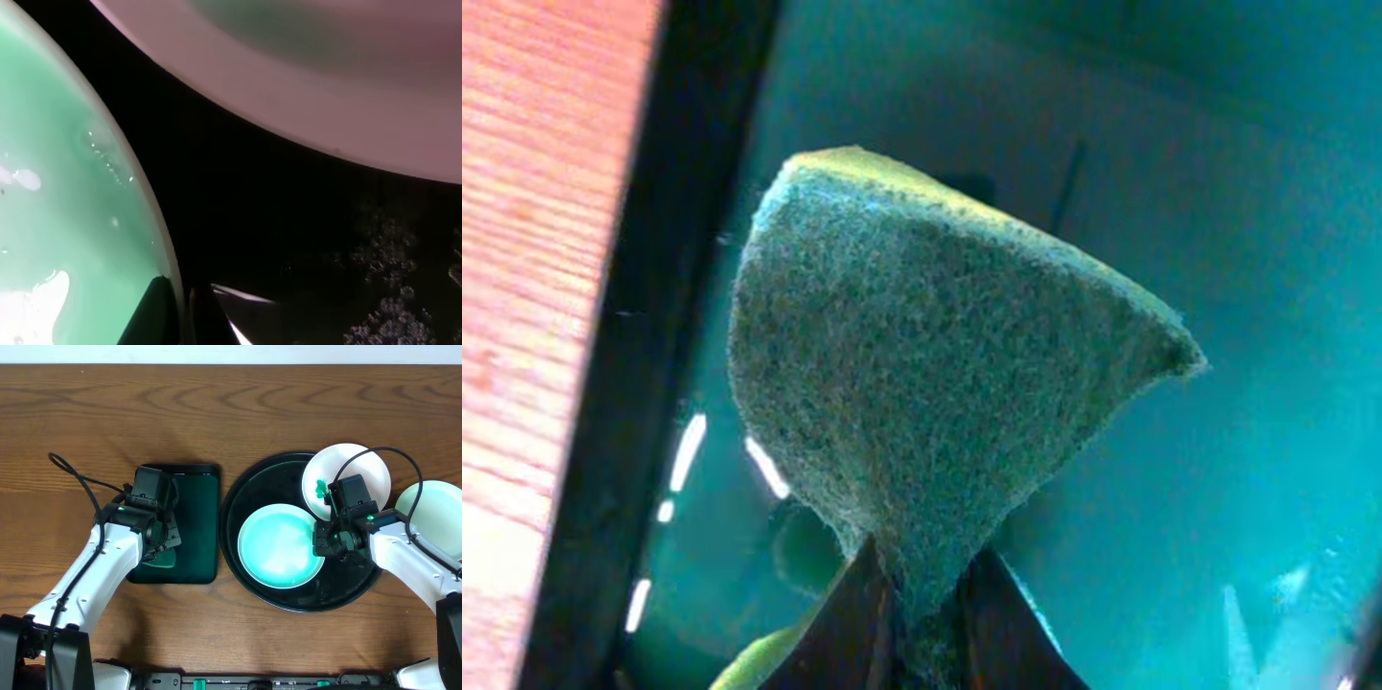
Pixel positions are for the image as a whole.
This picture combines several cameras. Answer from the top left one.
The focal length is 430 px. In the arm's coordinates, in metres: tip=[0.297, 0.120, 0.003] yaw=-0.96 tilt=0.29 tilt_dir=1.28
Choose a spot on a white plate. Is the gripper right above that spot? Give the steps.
White plate: at (347, 29)
Spot straight below the gripper: (176, 295)
Offset right in the image ≈ 0.034 m
Offset up in the image ≈ 0.061 m
Image right, in the arm's axes = (cos(yaw), sin(yaw)) = (cos(-0.96), sin(-0.96)) = (0.574, -0.819)
Image up, in the arm's axes = (-sin(yaw), cos(yaw)) = (0.819, 0.574)
Move = offset right × image right + offset up × image up = 0.034 × (0.574, -0.819) + 0.061 × (0.819, 0.574) = (0.069, 0.007) m
Target = tip + move = (0.297, 0.120) + (0.069, 0.007) = (0.366, 0.127) m
Distance to move = √(0.069² + 0.007²) = 0.069 m
Lined up (within 0.02 m)? 0.069 ≥ 0.02, so no
